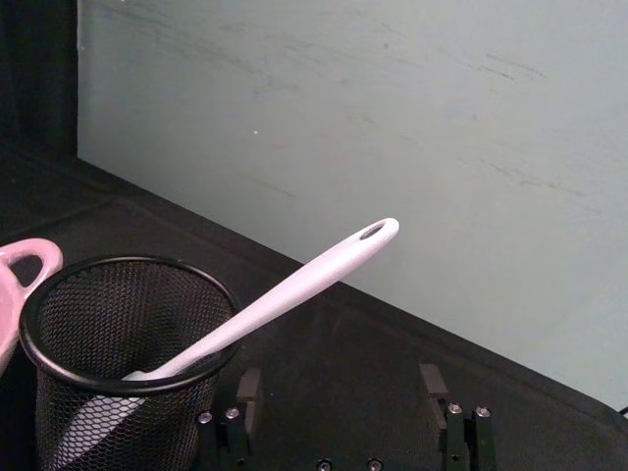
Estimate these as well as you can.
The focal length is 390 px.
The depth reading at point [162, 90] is 0.760 meters.
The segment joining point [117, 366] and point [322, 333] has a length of 0.179 meters.
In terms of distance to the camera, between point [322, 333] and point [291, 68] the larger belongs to point [291, 68].
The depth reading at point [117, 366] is 0.225 meters.
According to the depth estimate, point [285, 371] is 0.309 meters from the camera.
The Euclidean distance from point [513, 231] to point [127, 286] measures 0.630 meters.
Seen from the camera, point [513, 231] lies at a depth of 0.654 meters.
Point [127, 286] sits 0.206 meters from the camera.
